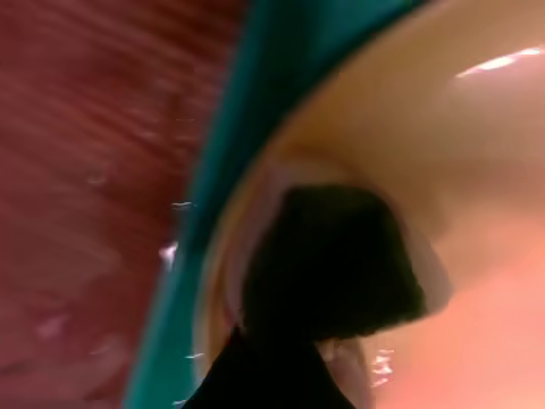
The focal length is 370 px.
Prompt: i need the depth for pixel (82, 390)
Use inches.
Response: about 5.6 inches

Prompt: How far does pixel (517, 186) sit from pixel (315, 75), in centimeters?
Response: about 5.6 centimeters

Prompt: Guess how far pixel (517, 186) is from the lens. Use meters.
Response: about 0.090 meters

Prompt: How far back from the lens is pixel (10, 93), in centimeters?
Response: about 10.4 centimeters

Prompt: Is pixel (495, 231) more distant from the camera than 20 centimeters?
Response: nope

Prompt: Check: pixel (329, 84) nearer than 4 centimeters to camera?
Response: nope

